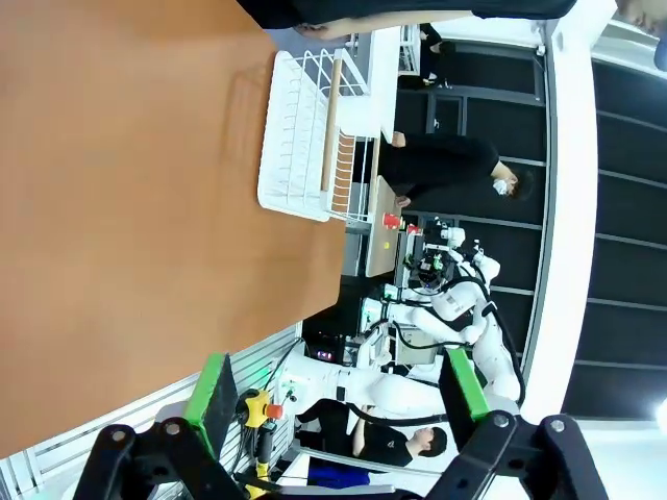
How far away does point (297, 338) sit from the point where this was shot? [cm] Just the number.

121

Give the range difference of point (644, 144) relative to point (252, 231). [cm] Just the number.

307

does point (536, 132) sit closer to the lens than point (190, 325) does

No.

Which one is less deep in the scene, point (616, 342) or point (75, 466)?

point (75, 466)

If I drew a straight line from point (75, 466) to point (190, 325), how long would it be? [cm] Just the number.

27

